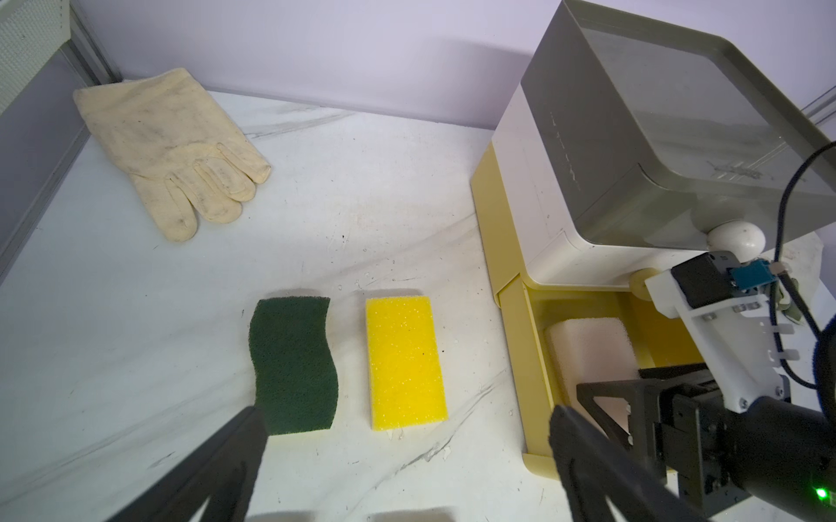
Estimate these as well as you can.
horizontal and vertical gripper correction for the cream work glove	left: 28.2cm and up: 4.0cm
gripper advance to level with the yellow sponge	14.7cm
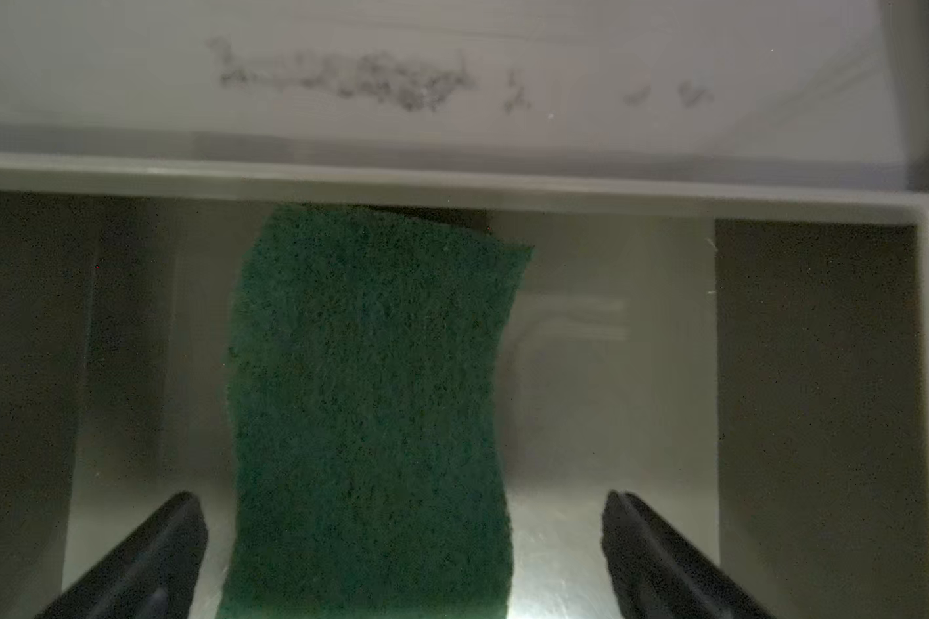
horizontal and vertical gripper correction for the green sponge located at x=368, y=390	left: 1.0cm and up: 1.5cm
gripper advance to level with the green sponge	2.1cm
